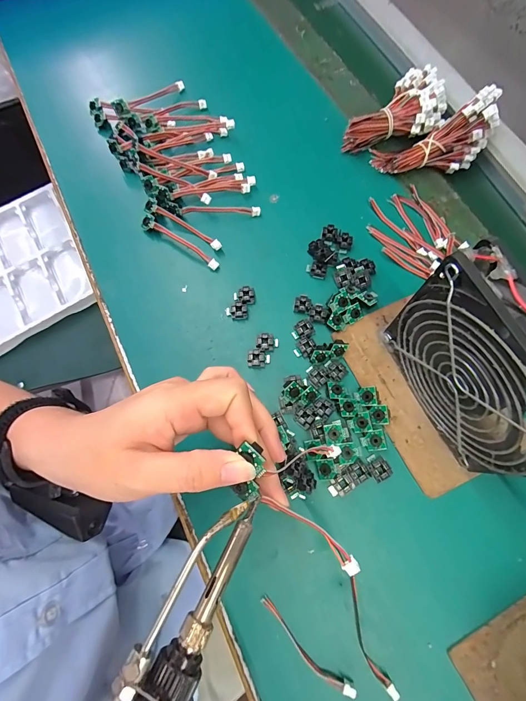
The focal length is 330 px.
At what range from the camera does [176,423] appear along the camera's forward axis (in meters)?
0.165

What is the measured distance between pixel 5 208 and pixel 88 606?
0.743 m

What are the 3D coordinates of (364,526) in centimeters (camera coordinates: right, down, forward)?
(7.3, 12.6, 24.0)

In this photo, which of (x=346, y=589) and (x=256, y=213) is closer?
(x=346, y=589)

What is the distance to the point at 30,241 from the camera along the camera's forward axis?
66.1 centimetres

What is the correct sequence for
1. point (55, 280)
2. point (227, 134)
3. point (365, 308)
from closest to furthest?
point (365, 308)
point (227, 134)
point (55, 280)

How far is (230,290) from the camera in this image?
0.989 ft

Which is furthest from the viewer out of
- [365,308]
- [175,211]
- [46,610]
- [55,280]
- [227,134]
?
[55,280]

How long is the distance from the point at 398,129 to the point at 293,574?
1.318ft

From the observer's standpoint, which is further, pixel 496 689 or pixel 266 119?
pixel 266 119

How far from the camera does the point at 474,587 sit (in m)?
0.225

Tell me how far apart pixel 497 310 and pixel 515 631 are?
0.210 metres

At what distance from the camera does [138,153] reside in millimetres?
316

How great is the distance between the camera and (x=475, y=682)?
209 millimetres

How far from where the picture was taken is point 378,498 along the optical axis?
0.246 m

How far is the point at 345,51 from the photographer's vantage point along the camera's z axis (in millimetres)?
428

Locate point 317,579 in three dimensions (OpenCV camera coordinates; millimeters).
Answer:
(38, 158, 232)

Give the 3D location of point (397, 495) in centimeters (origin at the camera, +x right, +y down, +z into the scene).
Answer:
(9.9, 10.7, 24.5)

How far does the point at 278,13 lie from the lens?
41.9 centimetres

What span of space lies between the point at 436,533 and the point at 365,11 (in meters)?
0.574

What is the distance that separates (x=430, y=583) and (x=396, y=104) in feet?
1.358

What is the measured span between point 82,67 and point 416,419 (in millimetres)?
709

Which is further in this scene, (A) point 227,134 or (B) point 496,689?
(A) point 227,134
